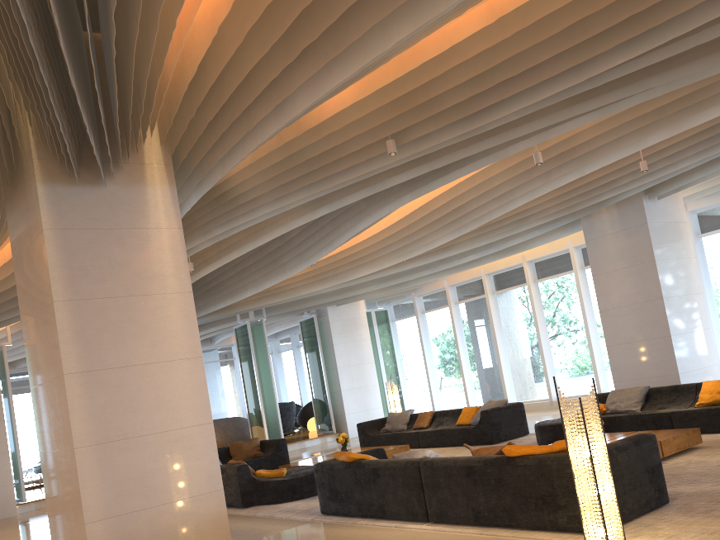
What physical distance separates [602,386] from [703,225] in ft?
13.2

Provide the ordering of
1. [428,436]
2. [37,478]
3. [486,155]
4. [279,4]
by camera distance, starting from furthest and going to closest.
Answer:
[37,478] > [428,436] > [486,155] > [279,4]

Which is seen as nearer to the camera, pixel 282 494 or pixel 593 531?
pixel 593 531

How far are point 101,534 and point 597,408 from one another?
4170mm

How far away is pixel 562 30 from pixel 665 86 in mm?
1525

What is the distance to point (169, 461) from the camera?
6.51 metres

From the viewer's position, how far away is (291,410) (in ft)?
72.2

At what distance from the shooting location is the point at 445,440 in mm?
12522

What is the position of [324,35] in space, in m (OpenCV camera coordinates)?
(-0.24, -1.61, 5.18)

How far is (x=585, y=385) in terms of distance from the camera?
16112 millimetres

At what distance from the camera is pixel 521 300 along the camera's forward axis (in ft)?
57.4

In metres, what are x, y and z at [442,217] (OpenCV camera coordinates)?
(1.36, -0.85, 11.99)

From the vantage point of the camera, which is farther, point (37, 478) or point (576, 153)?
point (37, 478)

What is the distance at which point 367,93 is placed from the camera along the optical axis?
676cm

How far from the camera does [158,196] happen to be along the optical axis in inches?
277

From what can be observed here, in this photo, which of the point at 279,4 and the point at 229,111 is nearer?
the point at 279,4

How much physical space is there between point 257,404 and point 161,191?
1195 centimetres

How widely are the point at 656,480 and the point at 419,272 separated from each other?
37.0ft

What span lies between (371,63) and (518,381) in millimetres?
13593

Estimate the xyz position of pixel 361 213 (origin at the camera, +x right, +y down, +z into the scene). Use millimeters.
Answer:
(20, -773, 10166)

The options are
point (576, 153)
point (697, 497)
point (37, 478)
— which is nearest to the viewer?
point (697, 497)

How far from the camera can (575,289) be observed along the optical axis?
16.2 meters

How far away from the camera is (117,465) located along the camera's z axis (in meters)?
6.25
